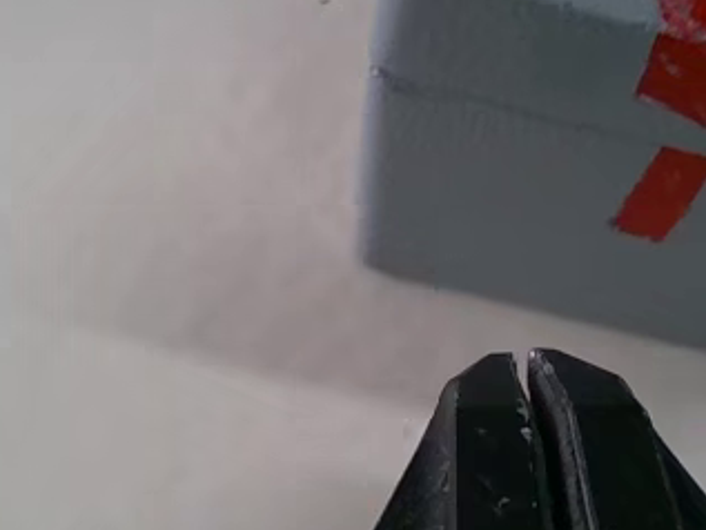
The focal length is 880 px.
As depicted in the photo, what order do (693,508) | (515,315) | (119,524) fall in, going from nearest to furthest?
1. (693,508)
2. (119,524)
3. (515,315)

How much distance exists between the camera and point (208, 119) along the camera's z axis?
148 mm

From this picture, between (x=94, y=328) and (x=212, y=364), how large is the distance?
1.7 cm

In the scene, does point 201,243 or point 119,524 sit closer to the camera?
point 119,524

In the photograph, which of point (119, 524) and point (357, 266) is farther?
point (357, 266)

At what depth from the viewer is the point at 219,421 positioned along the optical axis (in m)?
0.122

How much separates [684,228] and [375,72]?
45 millimetres

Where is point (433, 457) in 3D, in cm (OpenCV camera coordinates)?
(0.7, 1.7, 7.5)

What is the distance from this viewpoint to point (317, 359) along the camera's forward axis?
12.8cm

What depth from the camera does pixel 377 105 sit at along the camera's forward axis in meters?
0.105

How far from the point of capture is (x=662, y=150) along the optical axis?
10.0 cm

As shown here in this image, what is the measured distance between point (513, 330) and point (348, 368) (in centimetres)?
2.6

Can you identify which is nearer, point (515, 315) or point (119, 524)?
point (119, 524)

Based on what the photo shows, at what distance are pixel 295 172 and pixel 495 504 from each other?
88 millimetres

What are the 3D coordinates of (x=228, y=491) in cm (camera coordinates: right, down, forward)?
(-1.6, 3.0, 11.7)

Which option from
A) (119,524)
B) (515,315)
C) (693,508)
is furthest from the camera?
(515,315)

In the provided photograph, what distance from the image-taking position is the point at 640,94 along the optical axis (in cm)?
9.4

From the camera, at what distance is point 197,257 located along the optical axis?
0.135m

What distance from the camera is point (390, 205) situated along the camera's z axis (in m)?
0.121

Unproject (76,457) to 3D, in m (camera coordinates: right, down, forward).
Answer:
(-0.036, 0.025, 0.118)

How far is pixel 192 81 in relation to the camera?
0.499ft

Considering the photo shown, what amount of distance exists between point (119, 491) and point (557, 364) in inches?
2.36

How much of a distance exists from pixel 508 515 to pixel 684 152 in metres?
0.054
